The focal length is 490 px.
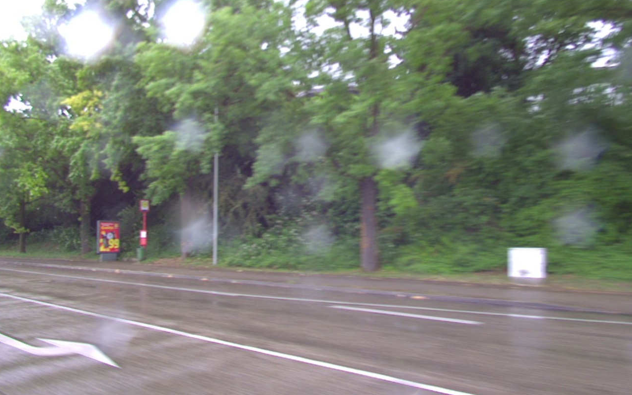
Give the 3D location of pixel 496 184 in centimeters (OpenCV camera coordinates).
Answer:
(665, -46, 1827)

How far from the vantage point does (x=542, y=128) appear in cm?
1683

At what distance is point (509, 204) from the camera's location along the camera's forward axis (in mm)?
16714

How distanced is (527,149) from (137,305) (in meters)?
13.4

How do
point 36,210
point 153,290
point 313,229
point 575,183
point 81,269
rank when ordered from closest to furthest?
point 153,290 → point 575,183 → point 313,229 → point 81,269 → point 36,210

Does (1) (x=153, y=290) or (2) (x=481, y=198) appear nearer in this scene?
(1) (x=153, y=290)

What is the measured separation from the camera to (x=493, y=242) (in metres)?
16.1

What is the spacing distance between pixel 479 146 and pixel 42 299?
49.7ft

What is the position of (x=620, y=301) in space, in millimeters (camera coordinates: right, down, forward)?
(6715, 2236, 10770)

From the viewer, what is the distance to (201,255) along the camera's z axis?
81.8 feet

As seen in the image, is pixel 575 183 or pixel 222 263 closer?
pixel 575 183

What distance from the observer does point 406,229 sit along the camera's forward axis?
59.1ft

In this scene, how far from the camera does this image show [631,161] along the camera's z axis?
16458 mm

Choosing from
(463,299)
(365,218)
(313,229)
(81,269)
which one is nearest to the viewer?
(463,299)

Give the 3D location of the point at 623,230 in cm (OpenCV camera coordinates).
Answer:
(979, 104, 1568)

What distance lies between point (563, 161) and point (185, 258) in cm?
1708

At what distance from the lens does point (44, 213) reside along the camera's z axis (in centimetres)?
4384

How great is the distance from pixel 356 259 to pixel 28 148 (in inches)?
768

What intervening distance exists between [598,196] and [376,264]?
719 cm

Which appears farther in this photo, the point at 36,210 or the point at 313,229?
the point at 36,210

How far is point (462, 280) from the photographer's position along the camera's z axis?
47.0 feet

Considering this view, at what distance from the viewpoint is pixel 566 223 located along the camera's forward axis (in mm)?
15352

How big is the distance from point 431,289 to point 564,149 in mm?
6769
